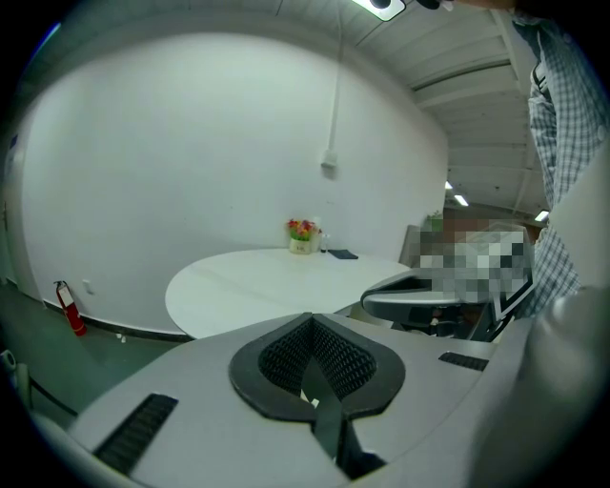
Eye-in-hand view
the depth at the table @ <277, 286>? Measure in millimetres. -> about 448 millimetres
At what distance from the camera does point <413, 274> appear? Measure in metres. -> about 0.167 metres
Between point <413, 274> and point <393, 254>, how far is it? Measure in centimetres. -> about 126.0 centimetres
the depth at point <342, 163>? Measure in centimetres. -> about 82.7 centimetres
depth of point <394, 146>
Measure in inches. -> about 36.9 inches
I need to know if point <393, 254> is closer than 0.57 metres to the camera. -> nope
